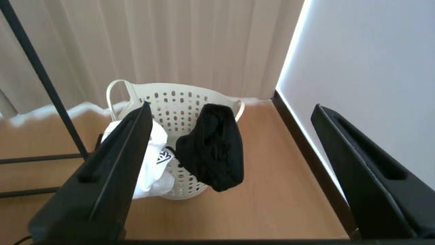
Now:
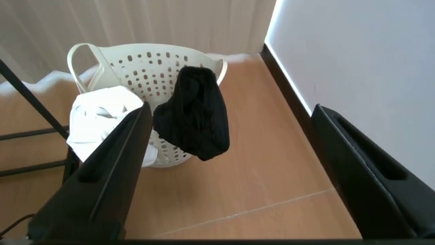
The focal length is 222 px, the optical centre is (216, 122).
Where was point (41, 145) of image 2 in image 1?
[63, 168]
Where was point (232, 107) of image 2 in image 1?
[244, 147]
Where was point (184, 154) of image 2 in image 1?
[198, 186]
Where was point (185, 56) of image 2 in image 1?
[205, 97]
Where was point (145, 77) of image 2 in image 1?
[167, 113]
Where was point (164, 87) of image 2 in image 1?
[182, 123]
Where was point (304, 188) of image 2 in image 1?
[314, 232]
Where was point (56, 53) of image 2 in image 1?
[91, 86]
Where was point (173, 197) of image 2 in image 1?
[183, 230]
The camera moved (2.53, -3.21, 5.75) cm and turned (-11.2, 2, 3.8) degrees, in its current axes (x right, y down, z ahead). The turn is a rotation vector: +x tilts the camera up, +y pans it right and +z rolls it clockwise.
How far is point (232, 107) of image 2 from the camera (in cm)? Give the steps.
In image 1: (244, 147)
Lens distortion: small
Corrected for the turn = (244, 147) rotated by (11.2, -2, -3.8) degrees = (236, 102)
Shift in y = 102 - 107 = -5 px, too small to triangulate
Depth ≈ 105.8 cm
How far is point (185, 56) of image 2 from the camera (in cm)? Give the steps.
In image 1: (205, 97)
Lens distortion: small
Corrected for the turn = (205, 97) rotated by (11.2, -2, -3.8) degrees = (193, 52)
Shift in x = 193 - 185 = 8 px, too small to triangulate
Depth ≈ 81.2 cm
